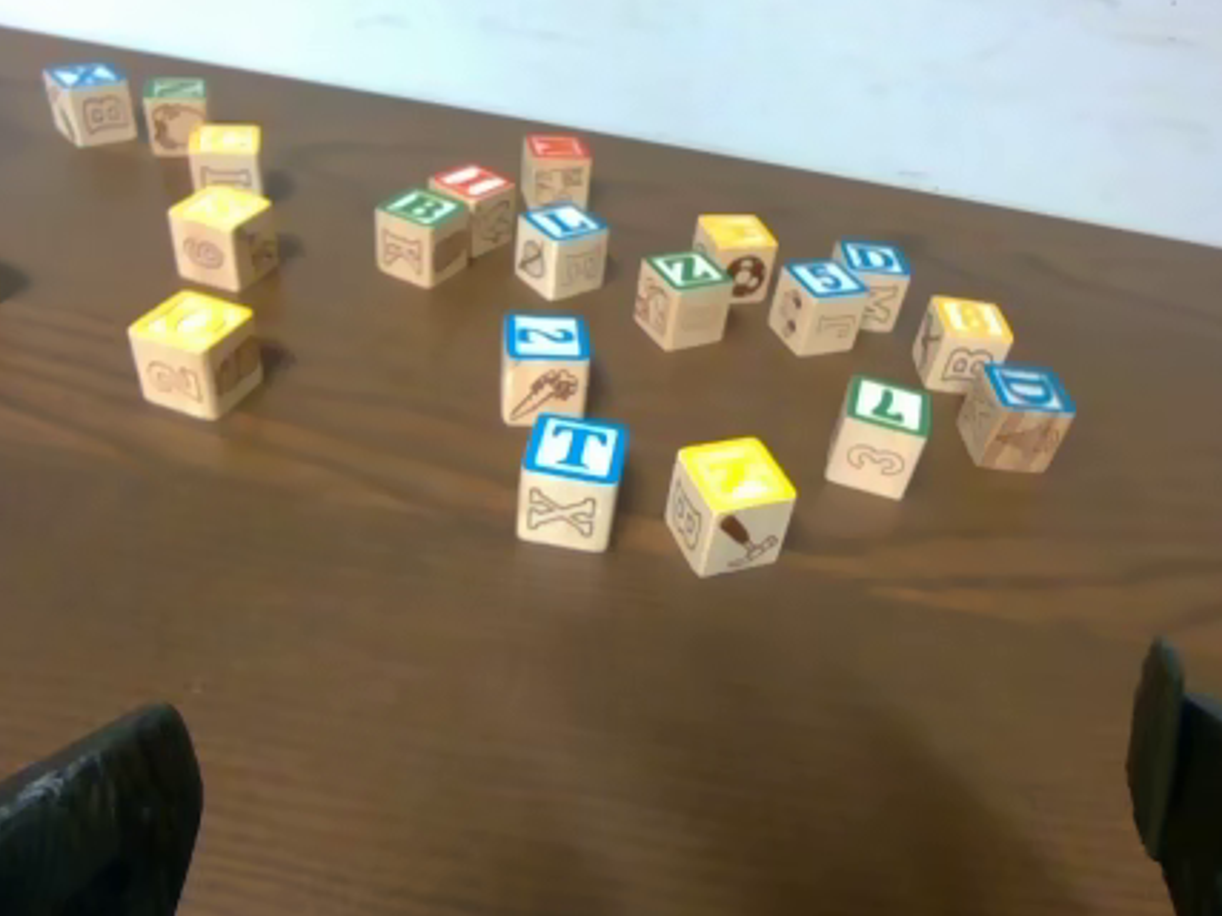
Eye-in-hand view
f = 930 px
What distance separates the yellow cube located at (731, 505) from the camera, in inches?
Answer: Approx. 11.0 in
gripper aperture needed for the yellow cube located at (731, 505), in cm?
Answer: Approx. 4.2 cm
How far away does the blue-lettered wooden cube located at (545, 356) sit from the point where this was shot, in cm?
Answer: Approx. 32.6 cm
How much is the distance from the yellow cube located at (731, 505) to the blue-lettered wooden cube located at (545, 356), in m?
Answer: Approx. 0.091 m
